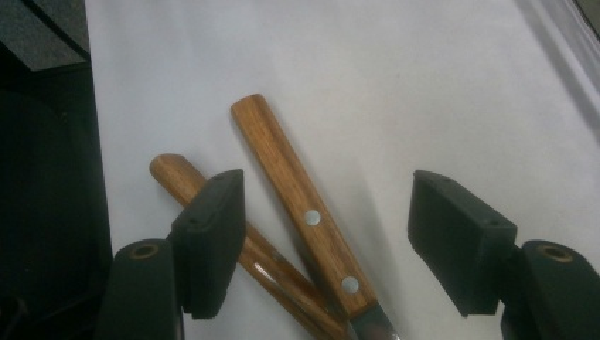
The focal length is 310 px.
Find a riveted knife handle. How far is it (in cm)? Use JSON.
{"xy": [338, 268], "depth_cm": 11.1}
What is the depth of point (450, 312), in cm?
12.1
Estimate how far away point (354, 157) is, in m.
0.138
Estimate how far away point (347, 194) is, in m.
0.134
